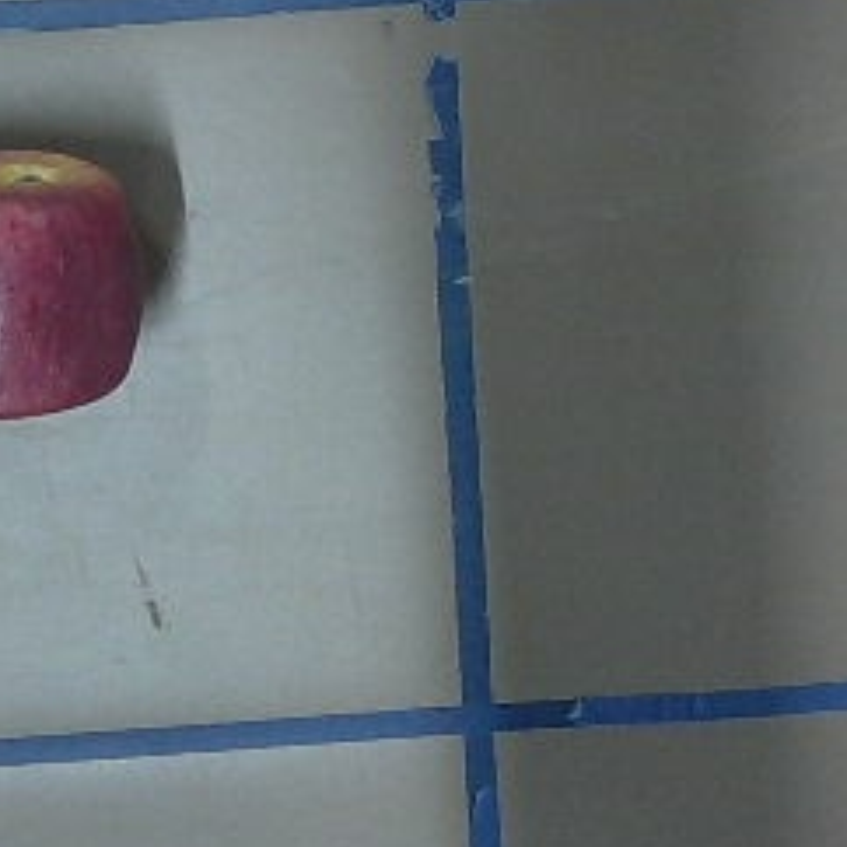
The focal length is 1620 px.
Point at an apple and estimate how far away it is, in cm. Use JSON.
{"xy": [8, 278], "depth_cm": 43.9}
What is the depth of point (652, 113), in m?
0.483
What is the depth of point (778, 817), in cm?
52.8
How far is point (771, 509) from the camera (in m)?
0.508
